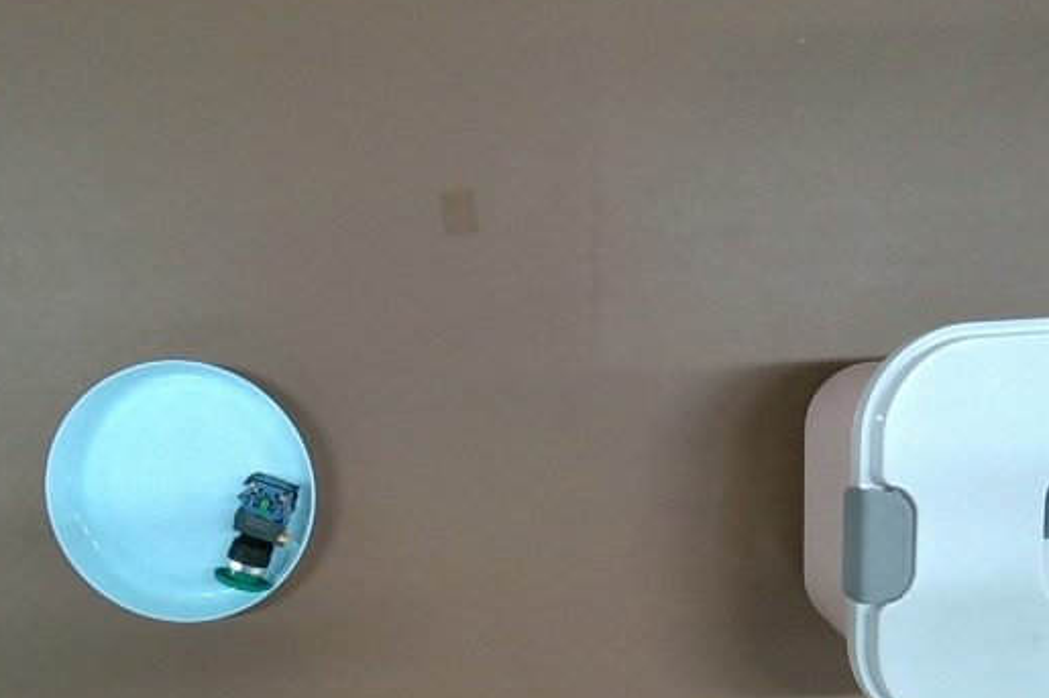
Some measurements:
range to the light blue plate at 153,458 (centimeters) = 55.7
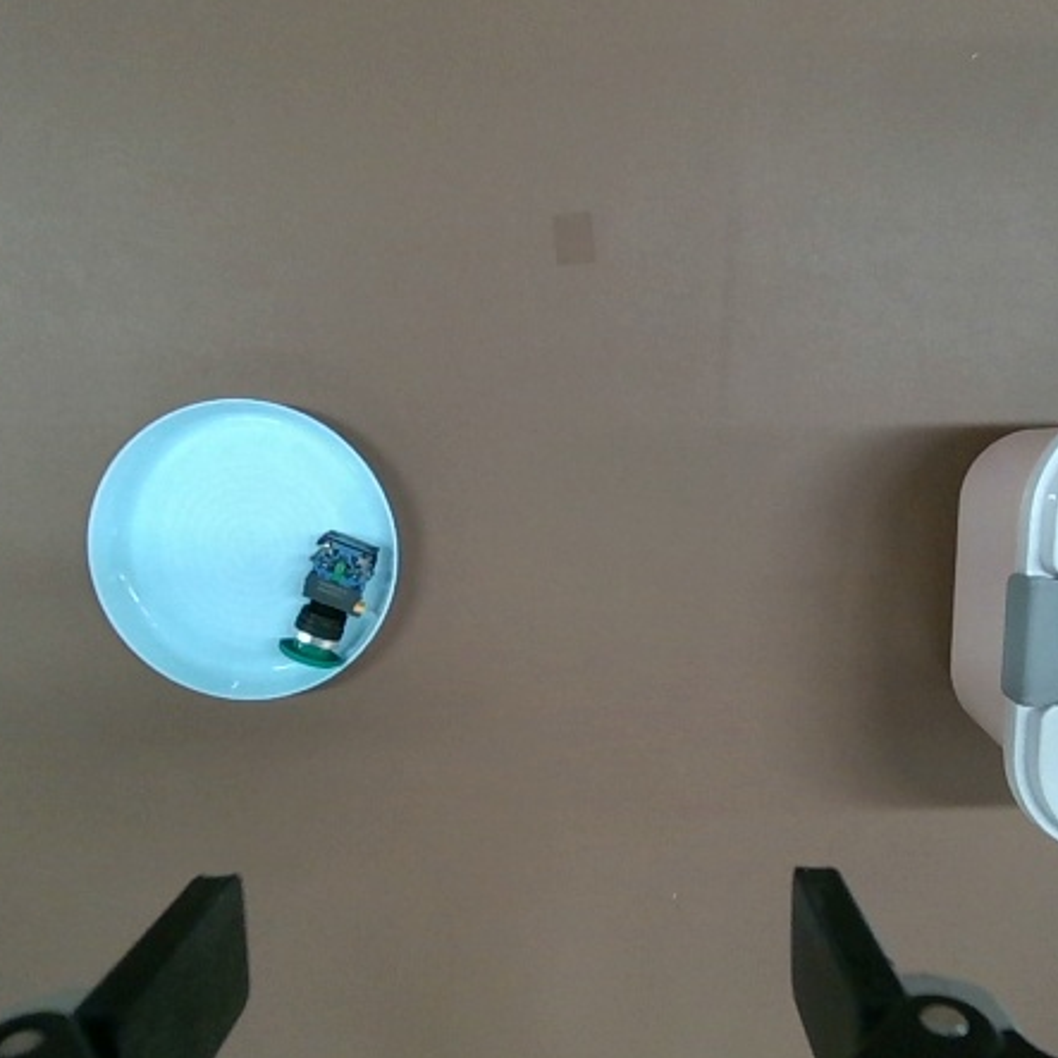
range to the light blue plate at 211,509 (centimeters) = 56.8
